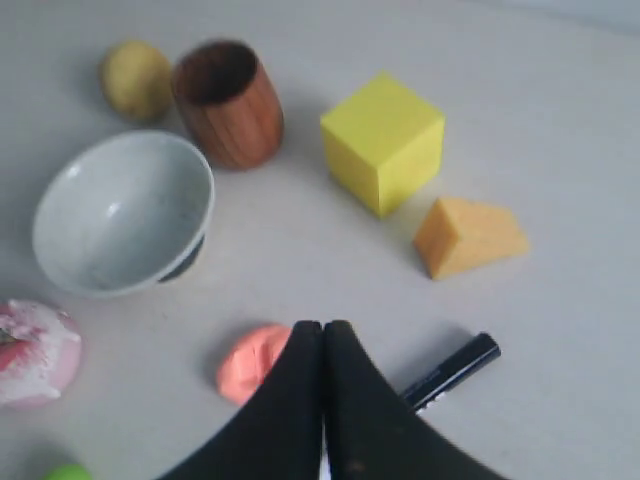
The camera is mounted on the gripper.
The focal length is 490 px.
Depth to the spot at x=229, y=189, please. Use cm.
40.1
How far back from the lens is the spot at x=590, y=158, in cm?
36.8
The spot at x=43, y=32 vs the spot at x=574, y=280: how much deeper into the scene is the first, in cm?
22.0
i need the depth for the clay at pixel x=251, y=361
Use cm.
31.0
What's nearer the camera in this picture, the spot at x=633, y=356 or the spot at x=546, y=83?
spot at x=633, y=356
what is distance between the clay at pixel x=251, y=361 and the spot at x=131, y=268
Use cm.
12.7
